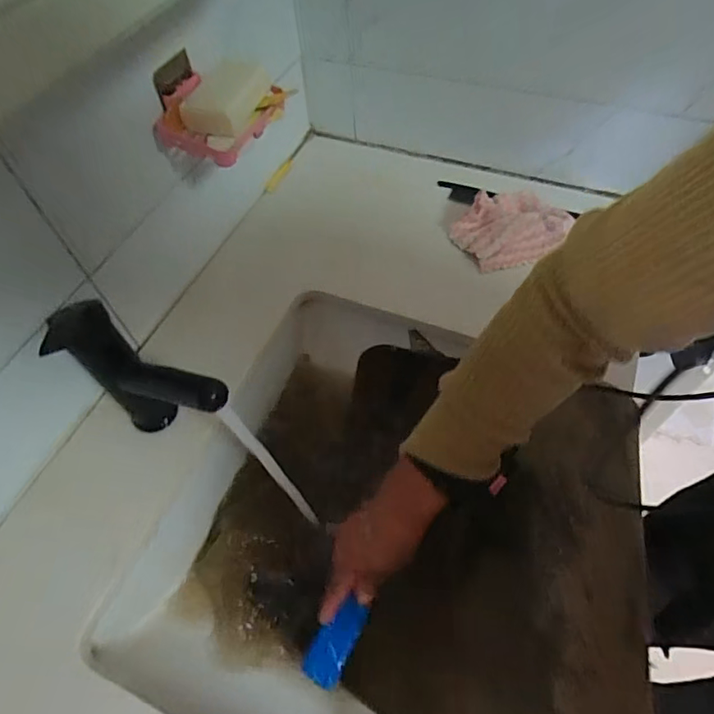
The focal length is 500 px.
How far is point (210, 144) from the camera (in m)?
0.494
